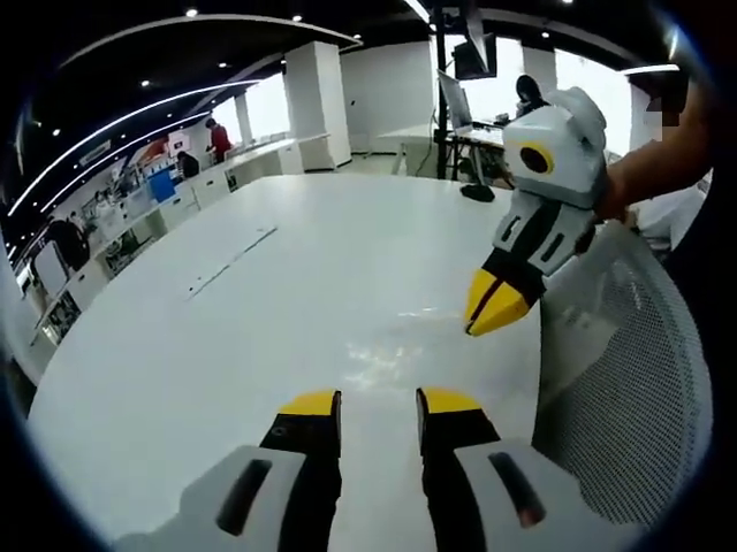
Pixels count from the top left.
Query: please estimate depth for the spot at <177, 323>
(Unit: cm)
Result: That's 33.3 centimetres.
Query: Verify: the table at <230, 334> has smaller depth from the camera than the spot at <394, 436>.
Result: No.
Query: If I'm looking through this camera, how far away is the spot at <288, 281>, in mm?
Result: 398 millimetres, roughly.
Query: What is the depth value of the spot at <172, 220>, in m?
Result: 1.563 metres.
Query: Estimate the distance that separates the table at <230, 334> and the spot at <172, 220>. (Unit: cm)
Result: 209.2 centimetres or so.
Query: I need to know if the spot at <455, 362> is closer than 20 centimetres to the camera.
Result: No.
